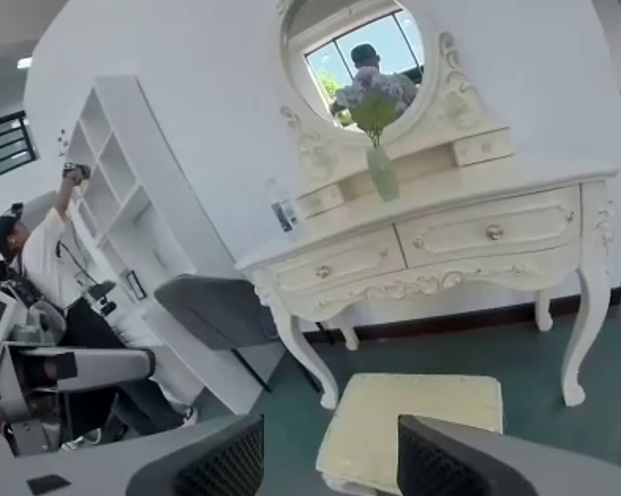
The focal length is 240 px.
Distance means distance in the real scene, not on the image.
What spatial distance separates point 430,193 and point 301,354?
67.7 centimetres

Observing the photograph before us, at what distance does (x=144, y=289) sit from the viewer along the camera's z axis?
150.9 cm

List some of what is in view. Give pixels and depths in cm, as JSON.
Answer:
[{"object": "stool", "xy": [387, 422], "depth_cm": 38.6}]

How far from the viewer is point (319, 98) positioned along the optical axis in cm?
82.0

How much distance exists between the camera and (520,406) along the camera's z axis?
50.6 cm

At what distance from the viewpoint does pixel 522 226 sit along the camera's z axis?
0.367 metres

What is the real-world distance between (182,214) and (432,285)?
45.82 inches

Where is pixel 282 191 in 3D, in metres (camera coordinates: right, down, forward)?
(-0.084, -0.165, 0.712)

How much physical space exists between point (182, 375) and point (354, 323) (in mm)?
1322

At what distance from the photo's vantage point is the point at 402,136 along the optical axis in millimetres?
737

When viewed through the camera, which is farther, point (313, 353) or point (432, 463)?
point (313, 353)

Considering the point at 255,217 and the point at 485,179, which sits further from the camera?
the point at 255,217

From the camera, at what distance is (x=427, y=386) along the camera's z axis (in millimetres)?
414

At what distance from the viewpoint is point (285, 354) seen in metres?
1.401

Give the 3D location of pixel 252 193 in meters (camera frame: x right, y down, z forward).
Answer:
(-0.264, -0.249, 1.091)

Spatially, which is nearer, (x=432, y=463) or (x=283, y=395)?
(x=432, y=463)

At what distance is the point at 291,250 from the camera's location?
60.7cm

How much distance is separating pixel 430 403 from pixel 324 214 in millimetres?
623
